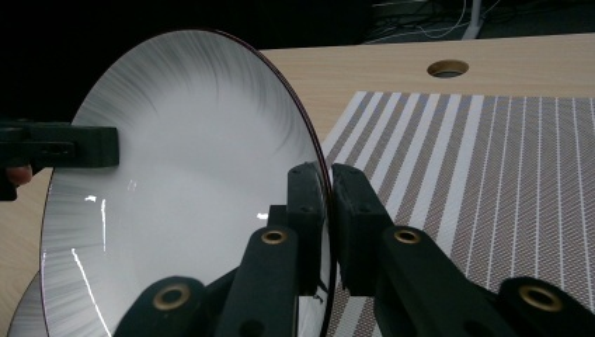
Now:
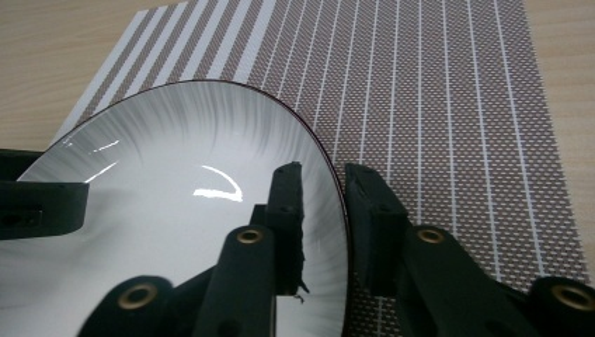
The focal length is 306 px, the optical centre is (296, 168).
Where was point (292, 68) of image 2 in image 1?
[504, 162]
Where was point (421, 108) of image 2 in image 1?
out of view
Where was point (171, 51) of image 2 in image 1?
[394, 128]
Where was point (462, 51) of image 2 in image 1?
out of view
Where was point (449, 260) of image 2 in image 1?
on the gripper
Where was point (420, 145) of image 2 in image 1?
out of view
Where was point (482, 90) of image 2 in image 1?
out of view
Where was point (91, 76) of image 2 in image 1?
[327, 131]
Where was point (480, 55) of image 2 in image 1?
out of view
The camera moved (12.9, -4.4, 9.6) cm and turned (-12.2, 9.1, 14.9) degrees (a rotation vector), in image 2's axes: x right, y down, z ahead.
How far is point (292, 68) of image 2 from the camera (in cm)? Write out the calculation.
In image 1: (504, 162)
Lens distortion: small
Corrected for the turn = (504, 162) rotated by (12.2, -9.1, -14.9) degrees = (431, 54)
Parallax in x = 431 − 292 = 139 px
Pixels from centre = 431 − 296 = 135 px
Depth = (focal length × move right − pixels from centre × move ahead) / parallax = (306 × 12.9 − 135 × 9.6) / 139 = (3947.4 − 1296) / 139 = 2651.4 / 139 = 19.1 cm
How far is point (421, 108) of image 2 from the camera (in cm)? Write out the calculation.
In image 1: out of view, so can't triangulate
Depth by eye ≈ 14.7 cm
